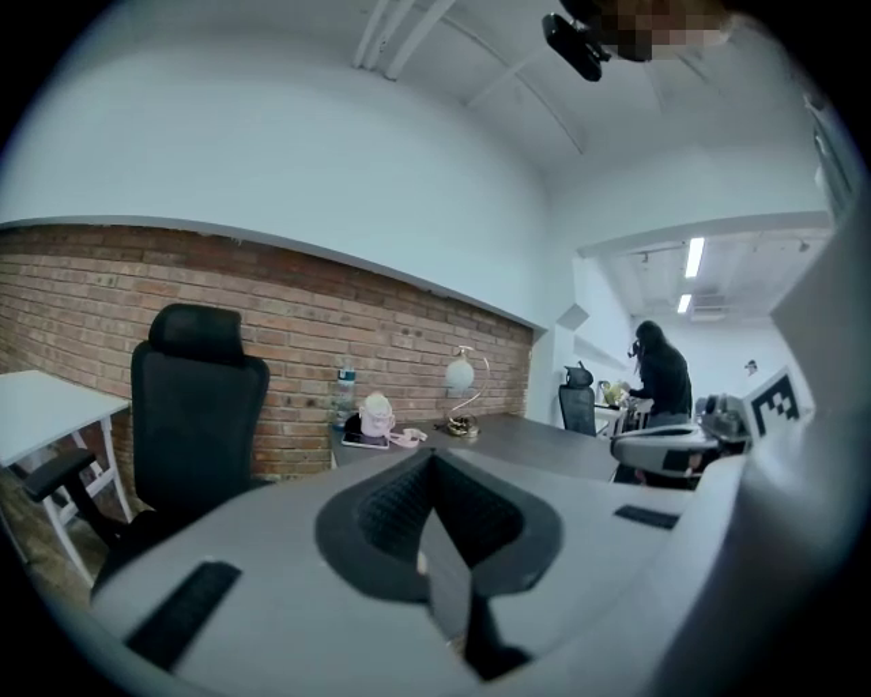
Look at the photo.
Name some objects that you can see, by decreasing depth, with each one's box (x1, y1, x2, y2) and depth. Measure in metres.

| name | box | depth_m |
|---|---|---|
| black office chair | [559, 362, 596, 436] | 1.356 |
| white table lamp | [445, 346, 490, 437] | 0.885 |
| clear plastic water bottle | [333, 366, 355, 430] | 0.743 |
| smartphone | [342, 433, 389, 449] | 0.661 |

